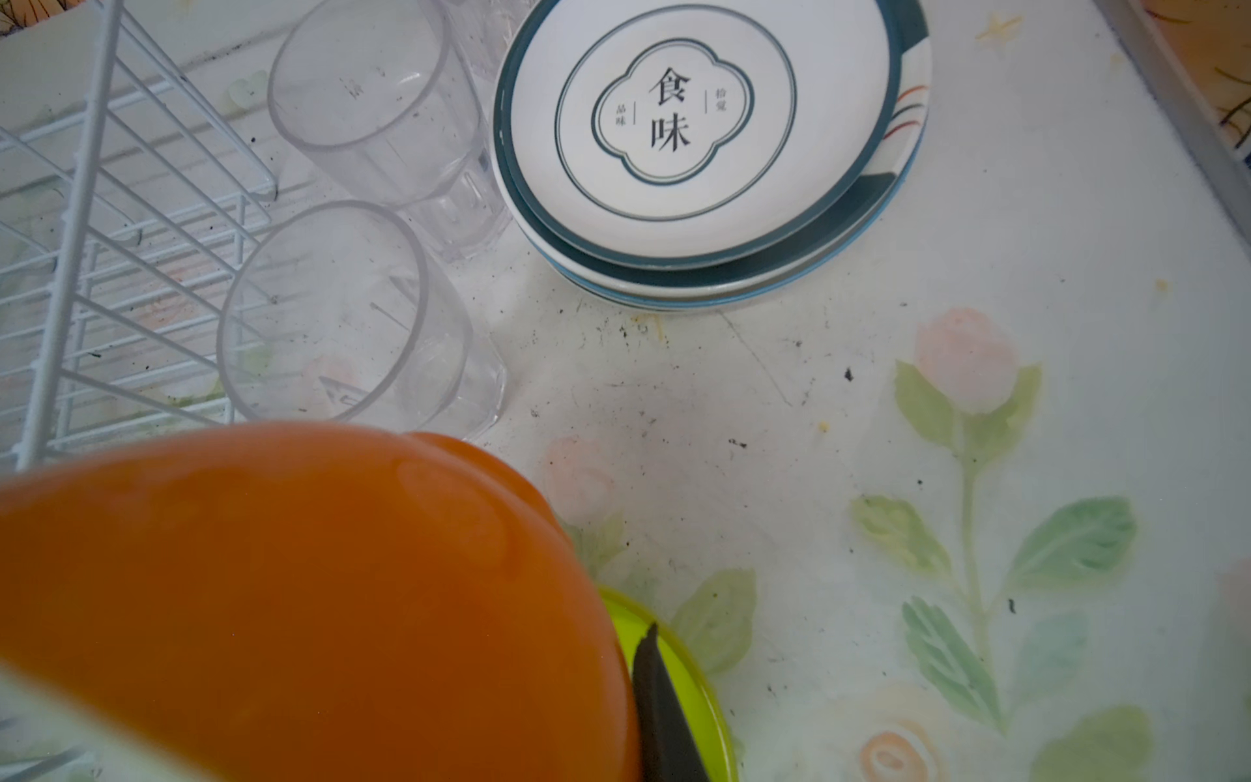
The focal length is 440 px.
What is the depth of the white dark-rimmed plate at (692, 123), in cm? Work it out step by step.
Physical size ≈ 17.8 cm
Opposite edges: (492, 134), (883, 134)
Apparent size = 883 − 492 = 391 px
Depth = focal length × physical size ÷ apparent size = 440 × 17.8 ÷ 391 = 20.0 cm
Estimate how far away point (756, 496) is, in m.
0.200
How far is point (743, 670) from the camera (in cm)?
18.5
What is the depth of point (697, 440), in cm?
21.0
